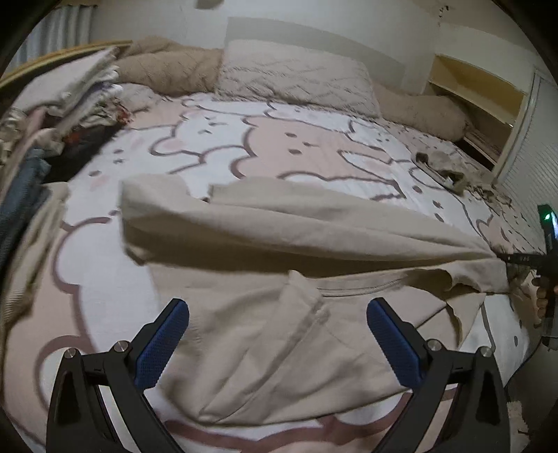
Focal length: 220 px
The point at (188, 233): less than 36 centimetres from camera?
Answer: yes
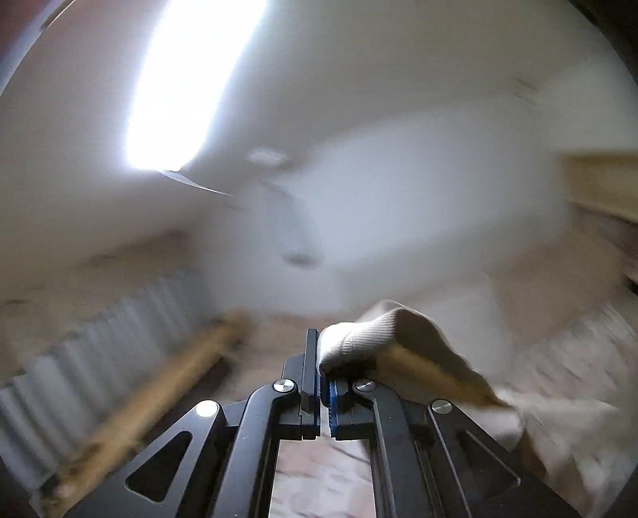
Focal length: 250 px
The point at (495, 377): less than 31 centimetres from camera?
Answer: no
